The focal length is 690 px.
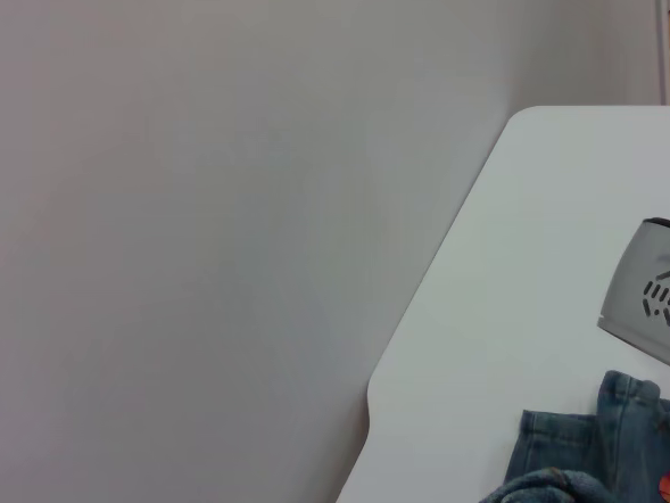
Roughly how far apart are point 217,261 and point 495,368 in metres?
0.25

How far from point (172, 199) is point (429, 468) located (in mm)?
273

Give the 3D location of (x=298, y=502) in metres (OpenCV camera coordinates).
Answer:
(-0.027, 0.186, 0.517)

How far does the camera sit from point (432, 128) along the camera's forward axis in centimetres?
60.4

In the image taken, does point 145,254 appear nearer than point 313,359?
Yes

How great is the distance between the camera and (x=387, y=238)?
570 millimetres

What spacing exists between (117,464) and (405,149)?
1.087 feet

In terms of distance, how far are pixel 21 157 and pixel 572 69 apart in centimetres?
72.4

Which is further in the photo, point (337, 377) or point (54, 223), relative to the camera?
point (337, 377)

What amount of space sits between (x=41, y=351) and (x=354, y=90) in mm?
283

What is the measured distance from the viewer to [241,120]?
0.41 m

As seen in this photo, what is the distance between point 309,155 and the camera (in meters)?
0.47

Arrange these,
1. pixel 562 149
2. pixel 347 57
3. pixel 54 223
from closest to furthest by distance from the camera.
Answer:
pixel 54 223 → pixel 347 57 → pixel 562 149

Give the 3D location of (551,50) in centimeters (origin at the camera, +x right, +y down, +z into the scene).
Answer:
(24.6, -22.9, 79.7)

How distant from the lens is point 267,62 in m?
0.43

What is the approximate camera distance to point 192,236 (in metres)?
0.39

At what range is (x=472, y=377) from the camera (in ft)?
1.78

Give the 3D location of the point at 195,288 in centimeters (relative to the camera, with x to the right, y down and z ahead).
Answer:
(-8.1, 2.1, 40.1)

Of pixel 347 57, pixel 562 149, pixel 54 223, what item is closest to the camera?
pixel 54 223

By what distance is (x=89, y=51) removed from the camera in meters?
0.33

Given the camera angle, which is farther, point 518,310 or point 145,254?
point 518,310

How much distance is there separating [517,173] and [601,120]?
100 mm

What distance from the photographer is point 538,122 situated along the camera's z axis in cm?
72.5
